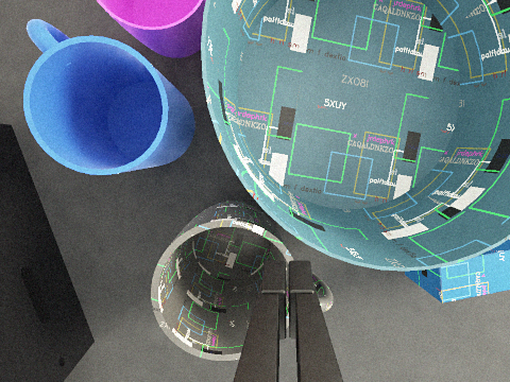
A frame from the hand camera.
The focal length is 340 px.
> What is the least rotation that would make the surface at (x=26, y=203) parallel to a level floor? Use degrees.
90 deg
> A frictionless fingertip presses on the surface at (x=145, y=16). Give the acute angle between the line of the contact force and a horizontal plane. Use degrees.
90 deg
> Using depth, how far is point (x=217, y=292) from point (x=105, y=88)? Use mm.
178 mm
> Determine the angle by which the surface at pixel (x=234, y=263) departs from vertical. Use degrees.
90 deg
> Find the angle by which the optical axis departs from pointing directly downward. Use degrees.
7 deg
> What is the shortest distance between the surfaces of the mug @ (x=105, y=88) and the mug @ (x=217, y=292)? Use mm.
45 mm
